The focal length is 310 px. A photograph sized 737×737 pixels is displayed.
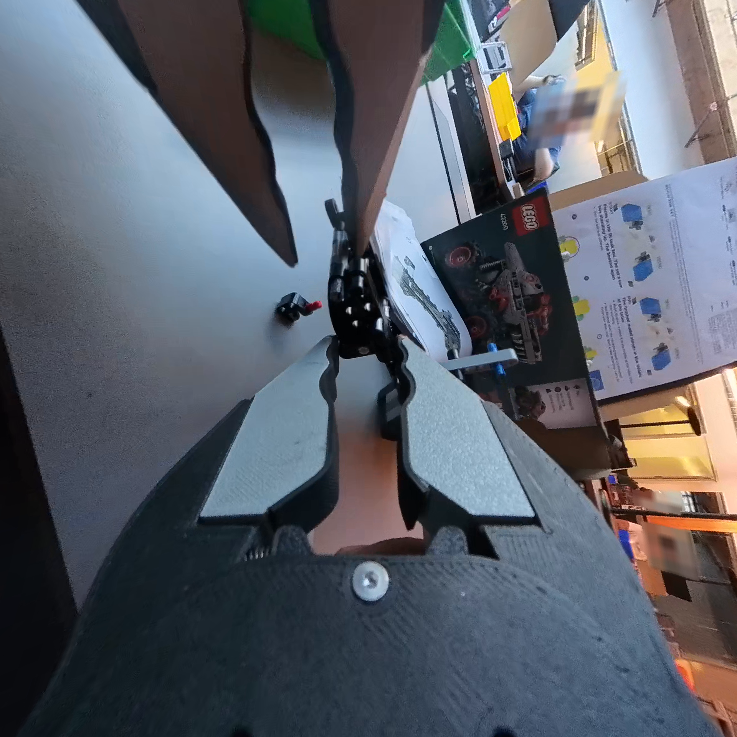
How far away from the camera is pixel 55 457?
99 mm

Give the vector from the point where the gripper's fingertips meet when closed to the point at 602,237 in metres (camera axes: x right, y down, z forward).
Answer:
(0.330, -0.170, 0.283)

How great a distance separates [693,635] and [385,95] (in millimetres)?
7607

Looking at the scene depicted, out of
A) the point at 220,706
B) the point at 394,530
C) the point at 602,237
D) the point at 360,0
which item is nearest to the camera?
the point at 220,706

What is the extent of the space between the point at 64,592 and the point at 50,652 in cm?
1.5

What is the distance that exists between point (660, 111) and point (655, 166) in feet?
2.500

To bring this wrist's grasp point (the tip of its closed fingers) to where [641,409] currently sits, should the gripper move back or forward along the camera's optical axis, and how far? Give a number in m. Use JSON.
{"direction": "forward", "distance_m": 0.310}

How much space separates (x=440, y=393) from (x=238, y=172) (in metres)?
0.091

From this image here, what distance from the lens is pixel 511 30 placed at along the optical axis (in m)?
1.630

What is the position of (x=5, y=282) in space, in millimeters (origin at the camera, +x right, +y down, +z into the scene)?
(-114, -27, 97)

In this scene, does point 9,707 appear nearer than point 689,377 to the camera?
Yes

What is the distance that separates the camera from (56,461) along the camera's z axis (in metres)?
0.099

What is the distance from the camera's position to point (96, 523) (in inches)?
4.07

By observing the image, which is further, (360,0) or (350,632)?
(360,0)

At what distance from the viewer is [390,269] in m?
0.283

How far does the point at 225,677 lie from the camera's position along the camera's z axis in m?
0.040

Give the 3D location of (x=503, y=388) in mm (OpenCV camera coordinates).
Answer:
(165, 24, 378)

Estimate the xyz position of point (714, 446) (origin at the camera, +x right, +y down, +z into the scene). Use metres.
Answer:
(5.318, 1.208, 4.758)

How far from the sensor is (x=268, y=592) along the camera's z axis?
0.048 meters

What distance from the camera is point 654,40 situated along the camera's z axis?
4448mm

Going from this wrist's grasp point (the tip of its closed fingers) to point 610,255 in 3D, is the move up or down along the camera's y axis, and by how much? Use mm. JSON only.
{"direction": "up", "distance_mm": 146}

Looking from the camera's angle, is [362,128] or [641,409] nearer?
[362,128]

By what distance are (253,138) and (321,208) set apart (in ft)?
0.538

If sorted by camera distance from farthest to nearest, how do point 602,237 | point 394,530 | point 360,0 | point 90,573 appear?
point 602,237 > point 394,530 > point 90,573 > point 360,0

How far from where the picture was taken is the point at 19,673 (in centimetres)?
8.5

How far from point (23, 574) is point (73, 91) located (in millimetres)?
172

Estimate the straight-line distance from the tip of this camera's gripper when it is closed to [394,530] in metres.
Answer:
0.161
